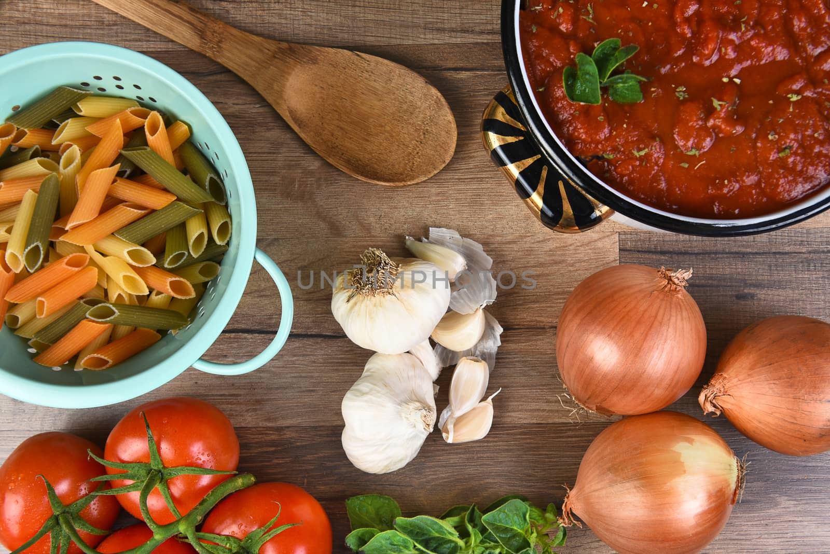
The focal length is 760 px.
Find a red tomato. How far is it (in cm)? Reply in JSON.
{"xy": [176, 448], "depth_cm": 42.2}
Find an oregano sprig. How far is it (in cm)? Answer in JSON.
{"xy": [602, 76], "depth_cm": 34.6}
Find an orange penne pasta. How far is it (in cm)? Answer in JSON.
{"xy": [106, 224], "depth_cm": 38.2}
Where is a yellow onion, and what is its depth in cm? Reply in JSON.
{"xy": [631, 340], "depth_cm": 42.2}
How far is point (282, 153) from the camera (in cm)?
46.9
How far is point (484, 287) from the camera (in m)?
0.46
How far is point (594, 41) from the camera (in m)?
0.36
